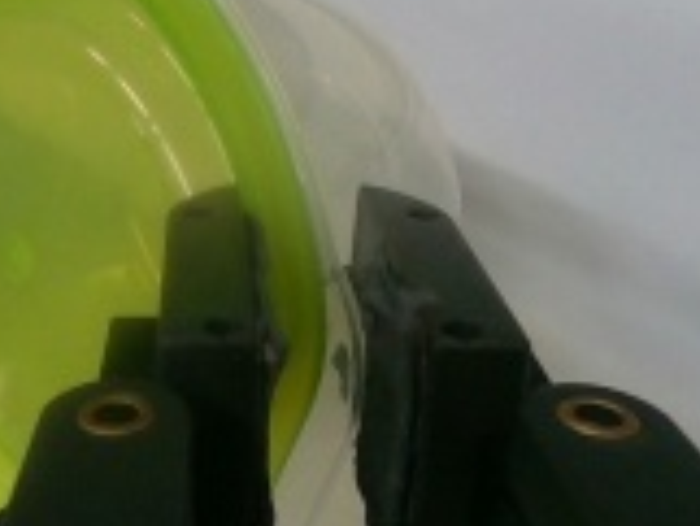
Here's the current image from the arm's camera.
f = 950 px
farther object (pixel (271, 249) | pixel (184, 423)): pixel (271, 249)
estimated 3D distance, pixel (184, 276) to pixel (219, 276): 0.3 cm
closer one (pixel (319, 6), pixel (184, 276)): pixel (184, 276)
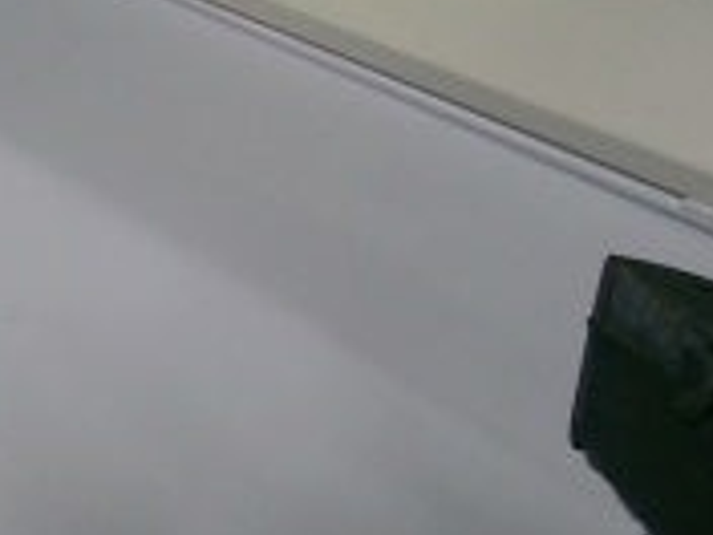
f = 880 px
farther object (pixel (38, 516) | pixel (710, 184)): pixel (710, 184)
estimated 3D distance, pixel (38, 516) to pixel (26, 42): 16.7 cm
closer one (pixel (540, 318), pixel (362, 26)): pixel (540, 318)
